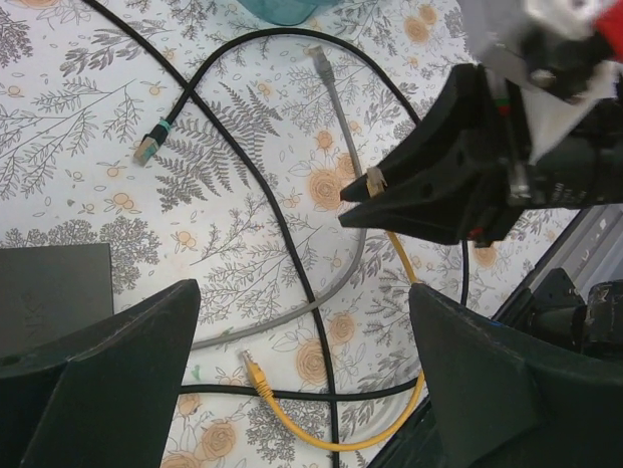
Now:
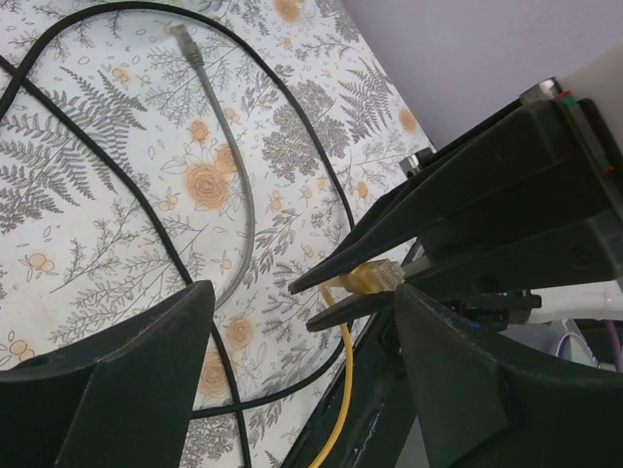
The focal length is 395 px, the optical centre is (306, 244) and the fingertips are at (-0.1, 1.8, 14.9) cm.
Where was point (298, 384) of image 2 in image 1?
[392, 388]
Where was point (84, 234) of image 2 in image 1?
[221, 220]
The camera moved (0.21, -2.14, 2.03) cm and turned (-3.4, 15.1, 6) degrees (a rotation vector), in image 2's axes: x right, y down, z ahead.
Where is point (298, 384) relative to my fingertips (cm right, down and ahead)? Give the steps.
Same point in image 1: (392, 388)
Lens distortion: small
With the camera's turn undone = (392, 388) rotated by (3.4, -15.1, -6) degrees = (299, 355)
Disparity in y = 355 − 384 = -29 px
Pixels from centre = 355 − 244 = 111 px
Depth = (focal length × move down − pixels from centre × move ahead) ÷ disparity = (395 × (-2.14) − 111 × 2.03) ÷ (-29) = (-845.3 − 225.33) ÷ (-29) = -1070.63 ÷ (-29) = 36.9 cm
Right of the camera = (x − centre x) × depth ÷ focal length = (298 − 306) × 36.9 ÷ 395 = -0.7 cm
Down from the camera = (y − centre y) × depth ÷ focal length = (384 − 244) × 36.9 ÷ 395 = 13.1 cm
Offset = (right, down, depth) − fingertips = (-0.7, 13.1, 36.9) − (-0.1, 1.8, 14.9) = (-0.6, 11.3, 22.0) cm
Between the fingers? no
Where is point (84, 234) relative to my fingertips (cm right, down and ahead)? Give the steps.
Same point in image 1: (221, 220)
Lens distortion: small
With the camera's turn undone = (221, 220) rotated by (3.4, -15.1, -6) degrees = (98, 209)
Disparity in y = 209 − 234 = -25 px
Pixels from centre = 209 − 244 = -35 px
Depth = (focal length × move down − pixels from centre × move ahead) ÷ disparity = (395 × (-2.14) − (-35) × 2.03) ÷ (-25) = (-845.3 − (-71.05)) ÷ (-25) = -774.25 ÷ (-25) = 31.0 cm
Right of the camera ≈ -17.6 cm
Down from the camera ≈ -0.8 cm
Offset = (right, down, depth) − fingertips = (-17.6, -0.8, 31.0) − (-0.1, 1.8, 14.9) = (-17.5, -2.6, 16.1) cm
Between the fingers? no
